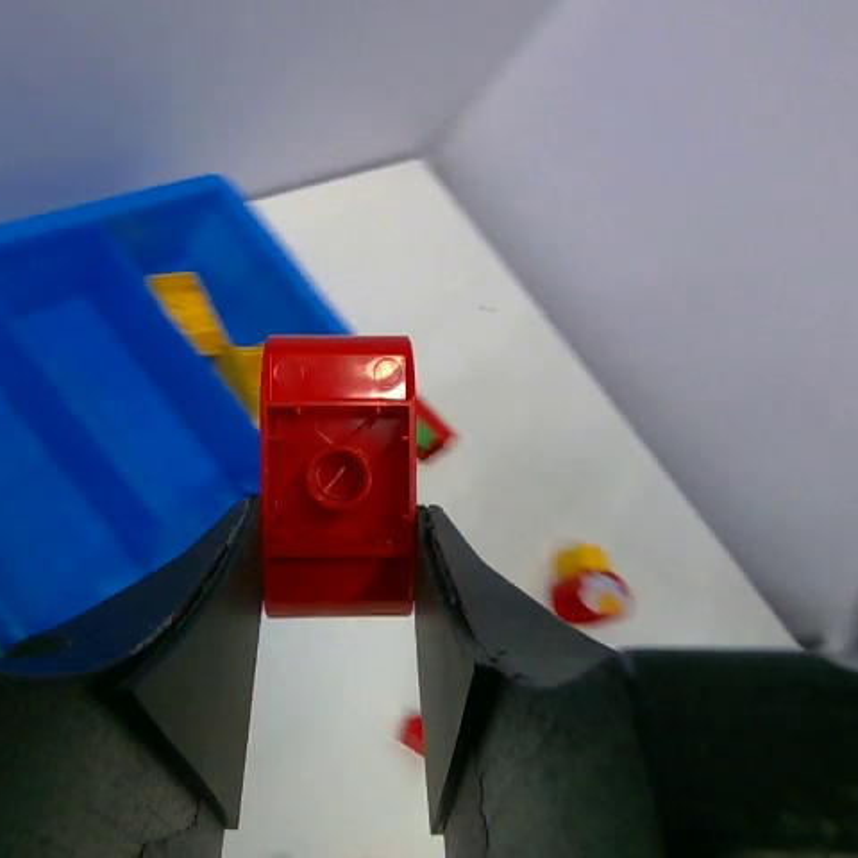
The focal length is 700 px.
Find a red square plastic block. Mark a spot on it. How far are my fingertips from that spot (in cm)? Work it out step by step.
Where the fingertips would meet: pixel (341, 516), depth ≈ 14.9 cm
Red square plastic block: pixel (338, 394), depth ≈ 13.9 cm
Ahead = object depth − fingertip depth = 13.9 − 14.9 = -1.0 cm
Right of the fingertips ≈ 0.0 cm
Down from the fingertips ≈ -2.5 cm
Total distance = √(ahead² + right² + down²) = √((-1.0)² + 0.0² + (-2.5)²) = 2.7 cm
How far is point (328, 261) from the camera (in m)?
0.611
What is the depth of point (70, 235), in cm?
37.8
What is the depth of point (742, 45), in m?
0.599
